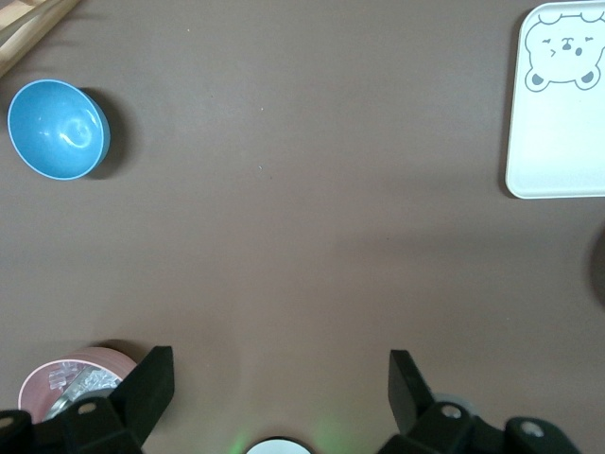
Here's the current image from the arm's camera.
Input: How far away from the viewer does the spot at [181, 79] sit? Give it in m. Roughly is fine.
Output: 0.54 m
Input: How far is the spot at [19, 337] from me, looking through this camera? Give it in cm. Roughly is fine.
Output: 65 cm
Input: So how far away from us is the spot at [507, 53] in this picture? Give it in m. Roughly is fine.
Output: 0.52 m
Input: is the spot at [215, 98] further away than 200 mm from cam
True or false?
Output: true
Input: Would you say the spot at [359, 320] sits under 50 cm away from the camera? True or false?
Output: false
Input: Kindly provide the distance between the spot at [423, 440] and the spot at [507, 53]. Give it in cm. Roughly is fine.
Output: 59 cm
